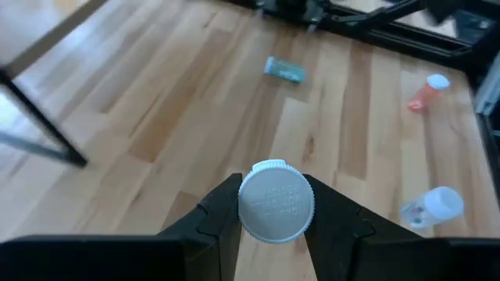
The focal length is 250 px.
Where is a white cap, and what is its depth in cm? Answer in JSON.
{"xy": [275, 195], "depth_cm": 8.5}
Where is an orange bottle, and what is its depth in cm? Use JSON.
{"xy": [438, 82], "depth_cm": 37.9}
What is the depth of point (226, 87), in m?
0.402
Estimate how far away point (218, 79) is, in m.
0.410
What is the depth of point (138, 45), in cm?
42.8
